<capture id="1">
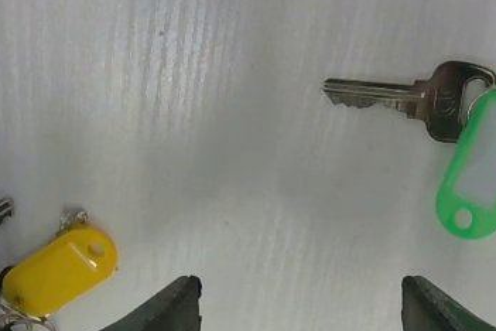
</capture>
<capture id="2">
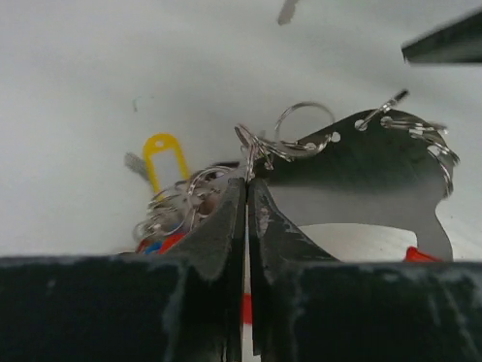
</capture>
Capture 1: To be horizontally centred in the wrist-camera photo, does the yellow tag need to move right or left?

Right.

